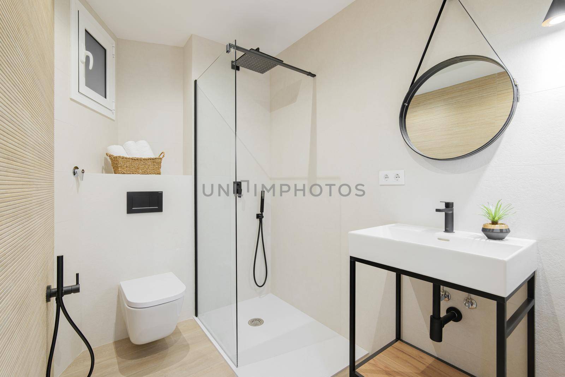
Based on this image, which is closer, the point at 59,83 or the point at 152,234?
the point at 59,83

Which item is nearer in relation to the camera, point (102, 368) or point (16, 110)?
point (16, 110)

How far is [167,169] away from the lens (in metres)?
2.56

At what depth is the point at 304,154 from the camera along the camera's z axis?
7.89ft

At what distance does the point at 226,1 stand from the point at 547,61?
6.29 ft

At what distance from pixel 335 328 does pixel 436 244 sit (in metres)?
1.25

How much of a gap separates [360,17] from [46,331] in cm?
244

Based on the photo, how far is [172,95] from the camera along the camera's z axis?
2572 mm

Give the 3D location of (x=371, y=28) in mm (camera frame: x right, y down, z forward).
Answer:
(611, -1097, 1814)

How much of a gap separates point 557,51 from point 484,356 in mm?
1455

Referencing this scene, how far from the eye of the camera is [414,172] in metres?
1.60

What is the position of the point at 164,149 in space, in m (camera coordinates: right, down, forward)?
(-1.13, -0.37, 2.54)

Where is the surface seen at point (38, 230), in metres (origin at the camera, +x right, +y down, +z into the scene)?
(-0.77, 0.13, 0.83)

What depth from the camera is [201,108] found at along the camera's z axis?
223cm

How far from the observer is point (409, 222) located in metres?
1.63

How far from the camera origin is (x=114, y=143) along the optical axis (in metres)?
2.30

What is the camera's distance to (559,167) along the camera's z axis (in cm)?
113

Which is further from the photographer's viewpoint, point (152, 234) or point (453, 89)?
point (152, 234)

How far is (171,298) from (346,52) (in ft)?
6.98

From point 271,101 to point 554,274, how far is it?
2496 mm

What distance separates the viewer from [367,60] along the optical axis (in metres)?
1.84

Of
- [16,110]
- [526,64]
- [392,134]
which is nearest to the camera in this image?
[16,110]

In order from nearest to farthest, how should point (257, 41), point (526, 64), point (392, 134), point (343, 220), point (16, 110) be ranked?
point (16, 110), point (526, 64), point (392, 134), point (343, 220), point (257, 41)
